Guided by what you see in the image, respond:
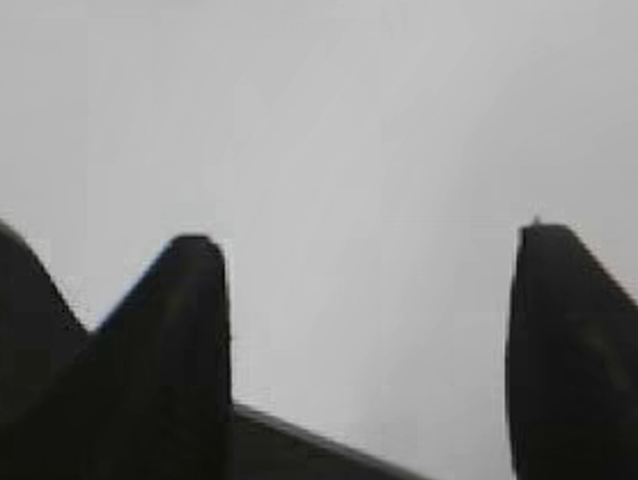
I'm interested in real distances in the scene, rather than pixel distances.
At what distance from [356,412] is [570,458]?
23.8 cm

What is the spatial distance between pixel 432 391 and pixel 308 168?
7.9 cm

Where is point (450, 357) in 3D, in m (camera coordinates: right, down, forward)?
(0.039, 0.034, 0.338)

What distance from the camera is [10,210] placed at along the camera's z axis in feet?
1.17

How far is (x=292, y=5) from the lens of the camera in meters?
0.38

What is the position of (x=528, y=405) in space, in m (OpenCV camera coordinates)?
(0.021, 0.016, 0.112)

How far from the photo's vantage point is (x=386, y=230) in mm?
351

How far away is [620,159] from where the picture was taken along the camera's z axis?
1.174ft

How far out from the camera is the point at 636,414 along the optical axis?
8.5cm

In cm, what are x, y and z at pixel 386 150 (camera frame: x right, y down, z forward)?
(2.2, -2.9, 36.0)

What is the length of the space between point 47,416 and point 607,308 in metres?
0.05

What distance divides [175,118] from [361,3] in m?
0.07

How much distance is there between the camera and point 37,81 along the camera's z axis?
0.37 meters

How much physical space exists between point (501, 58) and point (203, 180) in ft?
0.35

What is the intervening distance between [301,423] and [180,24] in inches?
5.43

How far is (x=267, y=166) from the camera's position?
0.36m

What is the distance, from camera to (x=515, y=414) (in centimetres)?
11.9

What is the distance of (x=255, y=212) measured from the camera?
35.4cm
